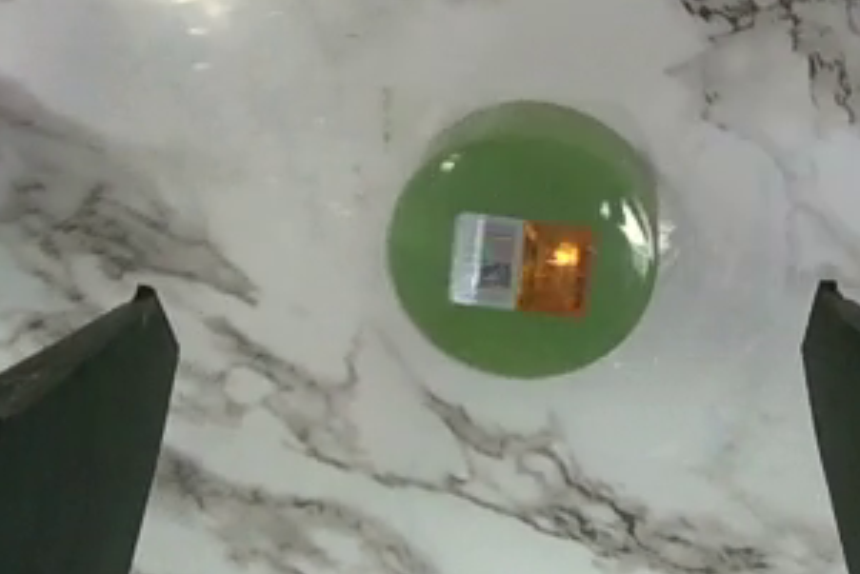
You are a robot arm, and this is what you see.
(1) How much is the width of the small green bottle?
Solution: approx. 4.9 centimeters
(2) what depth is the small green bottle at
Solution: approx. 20.0 centimeters
